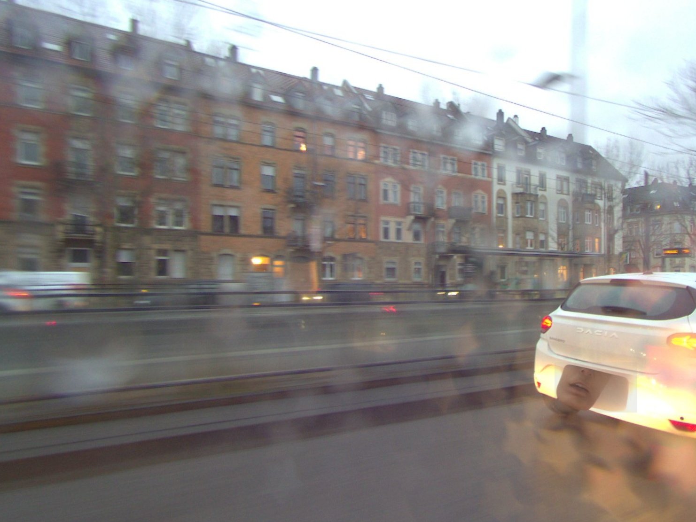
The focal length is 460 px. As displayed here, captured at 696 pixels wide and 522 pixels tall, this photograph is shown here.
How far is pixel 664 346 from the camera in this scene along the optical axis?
302 centimetres

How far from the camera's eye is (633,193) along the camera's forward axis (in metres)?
26.4

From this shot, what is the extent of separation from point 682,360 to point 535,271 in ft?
74.7

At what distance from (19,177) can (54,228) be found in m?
3.52

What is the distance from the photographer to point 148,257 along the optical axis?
112ft

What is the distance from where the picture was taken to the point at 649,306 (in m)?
3.24

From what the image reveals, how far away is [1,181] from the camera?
100ft

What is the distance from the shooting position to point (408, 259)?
44705mm

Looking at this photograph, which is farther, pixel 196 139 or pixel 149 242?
pixel 149 242

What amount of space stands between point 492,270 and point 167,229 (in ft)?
79.6

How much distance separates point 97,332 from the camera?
4262 millimetres

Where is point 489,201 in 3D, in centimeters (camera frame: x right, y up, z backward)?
(1566, 634, -5012)

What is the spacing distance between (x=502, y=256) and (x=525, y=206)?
6271mm

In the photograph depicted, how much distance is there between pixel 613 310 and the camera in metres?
3.23

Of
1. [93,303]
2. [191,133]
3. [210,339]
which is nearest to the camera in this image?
[210,339]

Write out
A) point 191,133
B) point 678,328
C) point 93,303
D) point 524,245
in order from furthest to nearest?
point 524,245 → point 93,303 → point 191,133 → point 678,328

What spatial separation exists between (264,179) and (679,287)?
42.3 metres

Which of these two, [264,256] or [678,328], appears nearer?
[678,328]

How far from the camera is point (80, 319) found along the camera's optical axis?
1208 cm

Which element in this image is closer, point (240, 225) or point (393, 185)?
point (240, 225)

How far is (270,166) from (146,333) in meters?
35.5

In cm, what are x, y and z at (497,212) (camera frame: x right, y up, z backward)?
(1679, 528, -5062)

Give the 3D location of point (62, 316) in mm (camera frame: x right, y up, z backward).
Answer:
(-8299, -1567, -14282)
